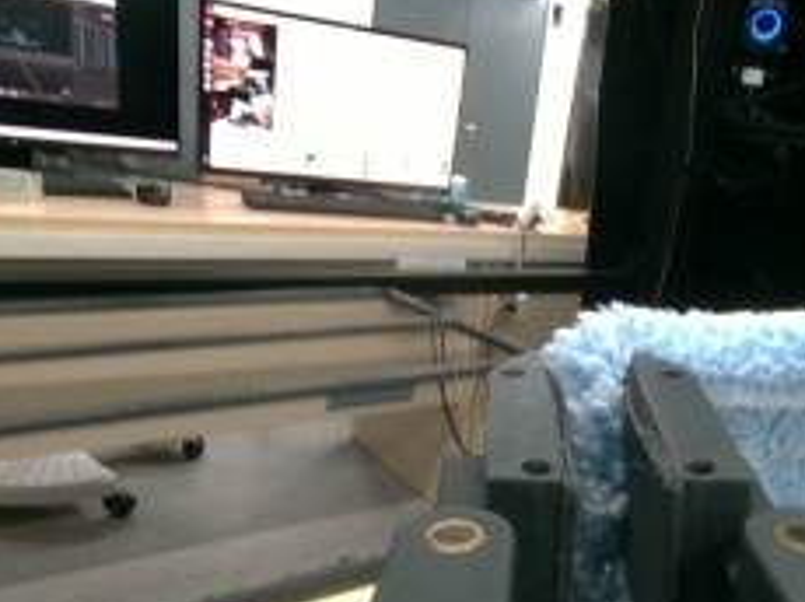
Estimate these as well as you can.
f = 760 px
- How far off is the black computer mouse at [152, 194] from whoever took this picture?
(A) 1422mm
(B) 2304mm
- (A) 1422mm
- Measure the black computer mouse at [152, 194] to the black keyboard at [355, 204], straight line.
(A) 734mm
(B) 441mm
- (B) 441mm
